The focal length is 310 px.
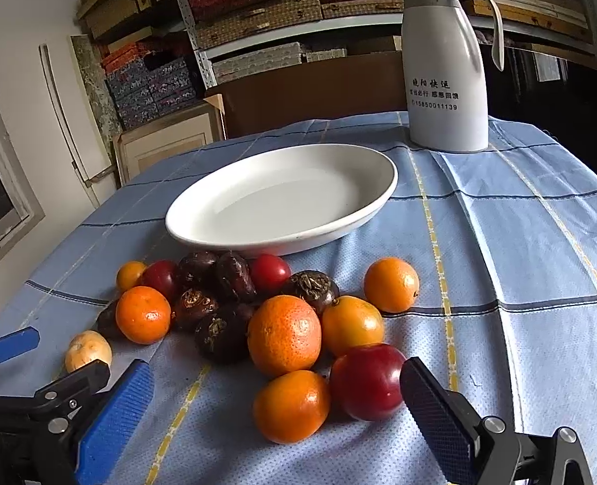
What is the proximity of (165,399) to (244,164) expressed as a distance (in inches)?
13.37

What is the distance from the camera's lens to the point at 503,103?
944mm

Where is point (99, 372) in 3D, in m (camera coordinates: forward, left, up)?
(0.137, 0.115, -0.072)

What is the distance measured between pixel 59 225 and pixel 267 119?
1.066 metres

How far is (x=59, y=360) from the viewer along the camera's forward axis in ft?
0.686

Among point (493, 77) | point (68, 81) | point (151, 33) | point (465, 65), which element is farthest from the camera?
point (151, 33)

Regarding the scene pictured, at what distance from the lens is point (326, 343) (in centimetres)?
16.5

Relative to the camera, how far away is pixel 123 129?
1.443 metres

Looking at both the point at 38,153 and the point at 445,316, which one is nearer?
the point at 445,316

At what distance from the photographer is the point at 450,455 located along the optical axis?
0.211 ft

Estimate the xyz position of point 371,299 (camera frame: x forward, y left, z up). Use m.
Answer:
(0.192, -0.048, -0.037)

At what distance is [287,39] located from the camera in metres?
1.114

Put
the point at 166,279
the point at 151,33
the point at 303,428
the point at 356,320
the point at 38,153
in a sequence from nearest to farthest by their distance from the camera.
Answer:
the point at 303,428 → the point at 356,320 → the point at 166,279 → the point at 38,153 → the point at 151,33

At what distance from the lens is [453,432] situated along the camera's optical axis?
6.6cm

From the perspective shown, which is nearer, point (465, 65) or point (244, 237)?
point (244, 237)

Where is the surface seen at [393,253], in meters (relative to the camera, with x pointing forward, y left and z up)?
(0.247, -0.079, -0.008)

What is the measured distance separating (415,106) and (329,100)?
0.815m

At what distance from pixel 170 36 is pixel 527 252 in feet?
5.978

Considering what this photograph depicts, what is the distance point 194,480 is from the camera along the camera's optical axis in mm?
117

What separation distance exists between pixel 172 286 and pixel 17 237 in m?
1.264

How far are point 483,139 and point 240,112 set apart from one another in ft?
3.525

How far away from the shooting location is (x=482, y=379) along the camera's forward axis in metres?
0.138

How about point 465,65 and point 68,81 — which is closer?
point 465,65
